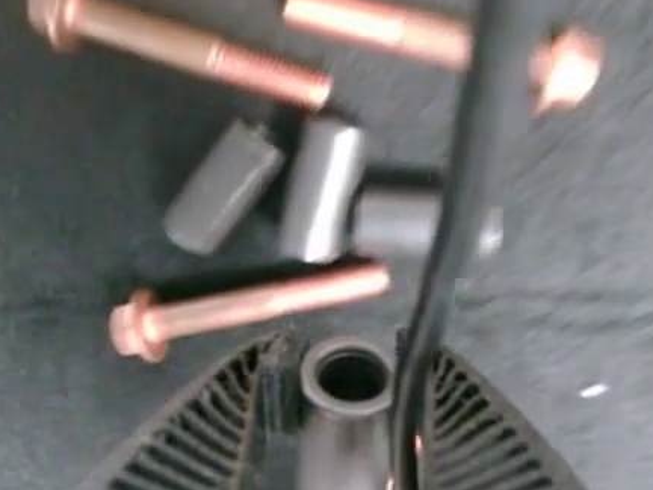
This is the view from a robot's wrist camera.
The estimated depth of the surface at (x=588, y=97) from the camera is 188 millimeters.
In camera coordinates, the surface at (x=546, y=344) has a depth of 205 millimeters.
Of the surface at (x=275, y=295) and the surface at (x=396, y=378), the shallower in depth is the surface at (x=396, y=378).
